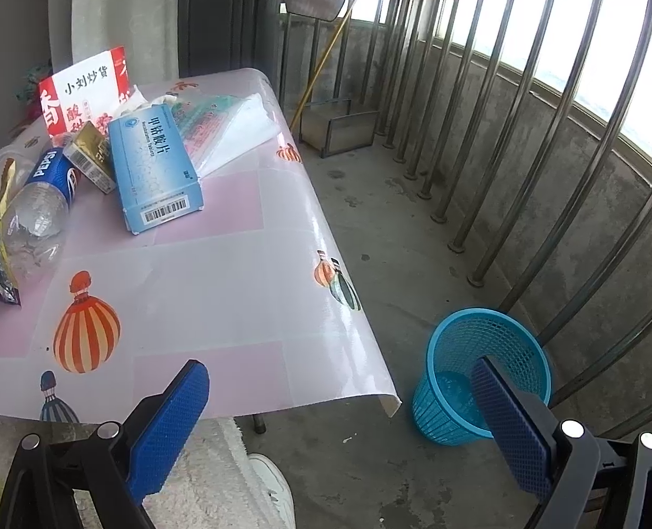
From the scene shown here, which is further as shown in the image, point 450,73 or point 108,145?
point 450,73

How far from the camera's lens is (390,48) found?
1.398m

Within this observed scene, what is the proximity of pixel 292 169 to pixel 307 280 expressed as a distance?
16.2 cm

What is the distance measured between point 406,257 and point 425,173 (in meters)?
0.517

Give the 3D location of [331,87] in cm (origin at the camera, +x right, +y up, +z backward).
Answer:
(2.2, 99.3, -162.0)

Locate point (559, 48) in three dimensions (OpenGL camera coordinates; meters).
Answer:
(0.560, 0.535, -0.495)

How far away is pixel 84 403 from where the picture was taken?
142 millimetres

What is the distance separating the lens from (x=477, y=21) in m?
0.728

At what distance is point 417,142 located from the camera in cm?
126.9

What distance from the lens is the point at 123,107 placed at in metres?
0.402

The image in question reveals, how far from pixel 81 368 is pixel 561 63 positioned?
98.5 cm

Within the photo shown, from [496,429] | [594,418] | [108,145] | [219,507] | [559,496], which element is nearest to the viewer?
[559,496]

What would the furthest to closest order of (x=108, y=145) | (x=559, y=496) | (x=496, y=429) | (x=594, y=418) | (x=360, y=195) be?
(x=360, y=195) → (x=594, y=418) → (x=108, y=145) → (x=496, y=429) → (x=559, y=496)

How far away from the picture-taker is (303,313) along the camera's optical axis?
209 mm

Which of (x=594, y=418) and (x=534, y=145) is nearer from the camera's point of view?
(x=594, y=418)

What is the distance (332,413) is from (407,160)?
1187mm

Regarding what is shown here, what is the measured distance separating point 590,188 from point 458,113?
64.2cm

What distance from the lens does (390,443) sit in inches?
22.76

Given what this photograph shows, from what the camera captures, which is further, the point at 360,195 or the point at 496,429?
the point at 360,195

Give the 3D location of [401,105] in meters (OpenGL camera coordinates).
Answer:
(0.355, 0.765, -1.392)

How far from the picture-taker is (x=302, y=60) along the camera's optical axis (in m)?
1.480

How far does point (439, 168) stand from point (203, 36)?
1006mm

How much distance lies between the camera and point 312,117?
53.29 inches
